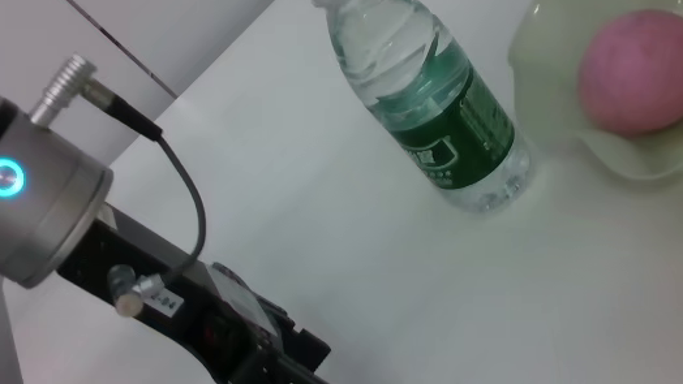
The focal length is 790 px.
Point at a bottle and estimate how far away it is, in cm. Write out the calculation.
Location: (421, 95)
Endpoints: (365, 106), (455, 39)
Size in pixels = sqrt((455 - 365)^2 + (106 - 39)^2) = 112 px
Real size: about 5.7 cm
Depth = focal length * real size / size in pixels = 790 * 5.7 / 112 = 40.2 cm
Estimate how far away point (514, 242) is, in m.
0.433
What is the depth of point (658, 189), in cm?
40.0
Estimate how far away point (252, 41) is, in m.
0.802
